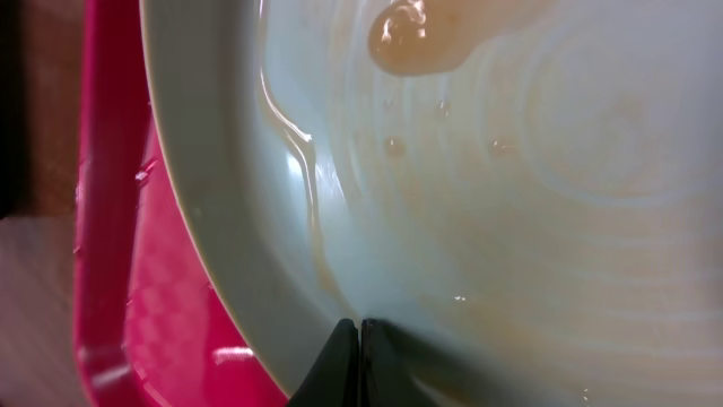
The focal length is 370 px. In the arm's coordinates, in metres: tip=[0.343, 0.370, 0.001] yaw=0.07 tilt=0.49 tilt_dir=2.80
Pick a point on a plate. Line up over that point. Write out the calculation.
Plate: pixel (470, 198)
Where the gripper would land: (363, 329)
Offset right in the picture: about 0.025 m
Offset up in the picture: about 0.039 m
Picture right, in the arm's axes = (cos(yaw), sin(yaw)) = (cos(0.07), sin(0.07)) = (0.998, 0.070)
Picture up, in the arm's axes = (-sin(yaw), cos(yaw)) = (-0.070, 0.998)
Move = offset right * picture right + offset up * picture up = 0.025 * (0.998, 0.070) + 0.039 * (-0.070, 0.998) = (0.022, 0.041) m
Target = tip + move = (0.343, 0.370) + (0.022, 0.041) = (0.365, 0.411) m
Length of the move = sqrt(0.022^2 + 0.041^2) = 0.047 m
Lined up to begin with (within 0.02 m)? 0.047 >= 0.02, so no
